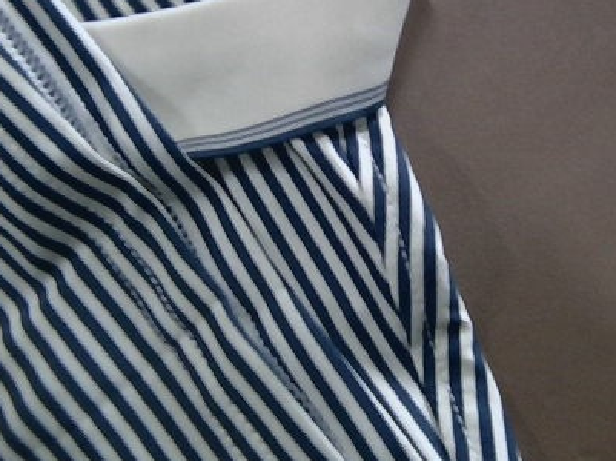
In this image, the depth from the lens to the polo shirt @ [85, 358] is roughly 180 mm.
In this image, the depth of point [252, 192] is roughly 181 mm.
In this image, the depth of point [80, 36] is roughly 187 mm.
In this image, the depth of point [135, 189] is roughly 182 mm.
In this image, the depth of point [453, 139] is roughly 177 mm.
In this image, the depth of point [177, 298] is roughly 180 mm.
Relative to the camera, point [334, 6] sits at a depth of 180 mm.
